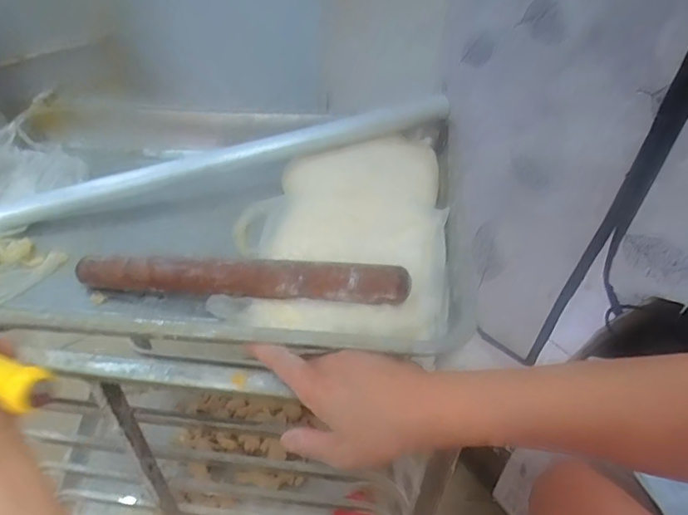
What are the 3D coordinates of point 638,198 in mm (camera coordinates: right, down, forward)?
(453, -90, 789)

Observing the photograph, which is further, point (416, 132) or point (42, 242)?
point (416, 132)

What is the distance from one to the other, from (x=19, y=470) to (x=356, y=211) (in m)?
0.351

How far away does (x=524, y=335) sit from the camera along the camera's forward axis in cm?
103.3

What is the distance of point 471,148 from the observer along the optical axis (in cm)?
95.8

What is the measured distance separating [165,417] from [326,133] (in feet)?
1.258

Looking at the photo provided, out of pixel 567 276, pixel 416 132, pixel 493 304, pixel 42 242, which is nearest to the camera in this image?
pixel 42 242

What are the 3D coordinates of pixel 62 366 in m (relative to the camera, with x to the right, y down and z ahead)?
(-0.222, 0.086, 0.406)

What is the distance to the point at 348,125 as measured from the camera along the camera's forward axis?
0.639m

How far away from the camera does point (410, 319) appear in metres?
0.424

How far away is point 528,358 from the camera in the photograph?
1062 mm

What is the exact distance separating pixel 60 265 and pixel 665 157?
2.609ft

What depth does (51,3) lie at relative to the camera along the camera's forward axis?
1926 millimetres

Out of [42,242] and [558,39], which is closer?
[42,242]

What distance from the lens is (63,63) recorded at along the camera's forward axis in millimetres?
2046

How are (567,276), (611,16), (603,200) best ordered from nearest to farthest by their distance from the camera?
1. (611,16)
2. (603,200)
3. (567,276)

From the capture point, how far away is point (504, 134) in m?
0.943

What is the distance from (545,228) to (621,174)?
0.167m

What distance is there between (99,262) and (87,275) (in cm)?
2.0

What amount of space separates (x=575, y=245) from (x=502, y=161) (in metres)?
0.199

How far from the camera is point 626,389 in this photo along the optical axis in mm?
314

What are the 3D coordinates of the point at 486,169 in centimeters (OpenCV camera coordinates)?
(26.7, -16.4, 96.1)

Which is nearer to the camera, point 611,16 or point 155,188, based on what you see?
point 155,188
